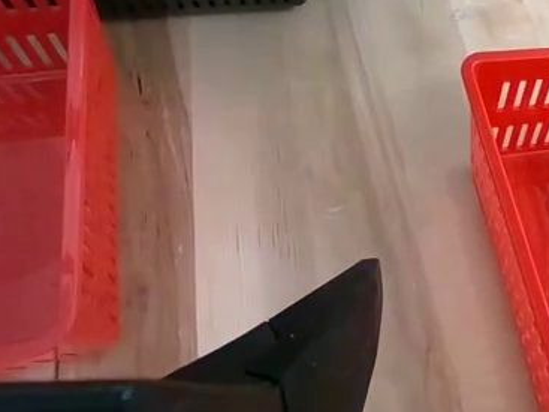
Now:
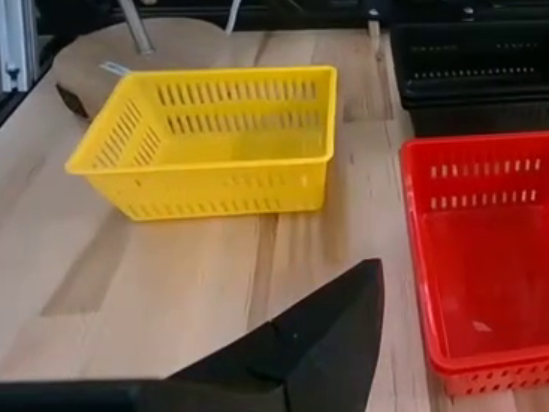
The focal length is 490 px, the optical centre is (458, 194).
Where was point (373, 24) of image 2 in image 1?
out of view
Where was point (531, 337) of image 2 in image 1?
hidden
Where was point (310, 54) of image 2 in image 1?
out of view
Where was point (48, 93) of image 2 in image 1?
out of view
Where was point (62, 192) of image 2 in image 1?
out of view
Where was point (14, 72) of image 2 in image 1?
out of view
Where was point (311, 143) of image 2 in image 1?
out of view
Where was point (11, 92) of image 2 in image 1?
out of view
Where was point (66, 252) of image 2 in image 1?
out of view
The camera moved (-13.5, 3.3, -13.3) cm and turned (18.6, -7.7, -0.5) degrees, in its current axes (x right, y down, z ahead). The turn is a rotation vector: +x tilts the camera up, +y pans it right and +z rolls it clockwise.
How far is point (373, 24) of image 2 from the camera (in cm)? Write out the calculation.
Match in image 1: out of view, so can't triangulate
Depth ≈ 52.6 cm
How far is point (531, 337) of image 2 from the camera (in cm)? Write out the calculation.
Match in image 1: hidden, so can't triangulate
Depth ≈ 27.7 cm
